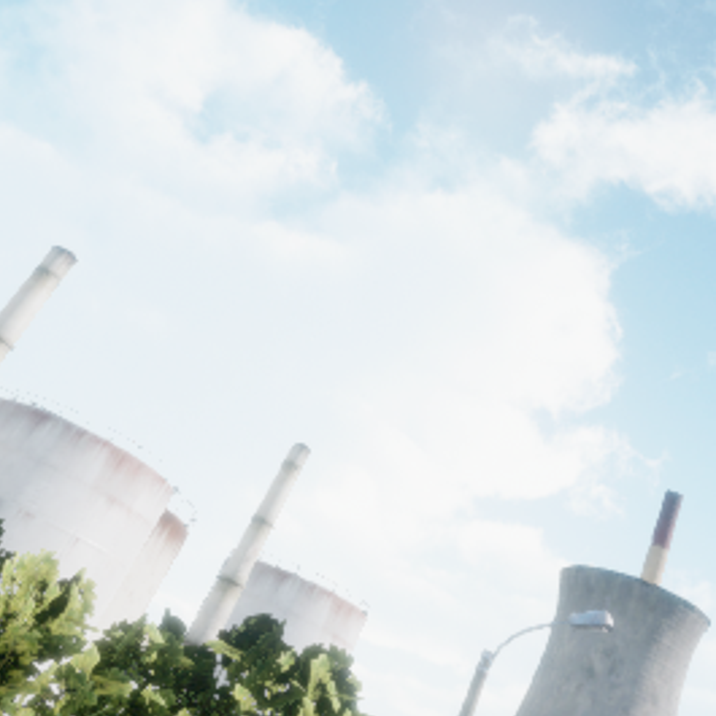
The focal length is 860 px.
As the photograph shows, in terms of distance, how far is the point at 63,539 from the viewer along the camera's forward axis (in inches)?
2201

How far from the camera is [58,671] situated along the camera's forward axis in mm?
24753

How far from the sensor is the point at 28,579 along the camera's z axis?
24.3m

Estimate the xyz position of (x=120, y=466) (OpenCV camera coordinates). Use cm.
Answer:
(-1397, 663, 5806)

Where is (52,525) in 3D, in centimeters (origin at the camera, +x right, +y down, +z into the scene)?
(-1708, 974, 5568)

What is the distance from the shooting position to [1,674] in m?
22.8

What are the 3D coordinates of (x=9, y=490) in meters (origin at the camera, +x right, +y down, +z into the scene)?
(-19.46, 7.61, 55.67)

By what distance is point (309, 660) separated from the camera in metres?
32.9

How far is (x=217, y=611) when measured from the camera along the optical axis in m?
65.5

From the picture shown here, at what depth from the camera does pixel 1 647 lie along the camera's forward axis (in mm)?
22097

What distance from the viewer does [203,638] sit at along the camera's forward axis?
212 ft

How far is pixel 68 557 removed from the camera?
184 feet
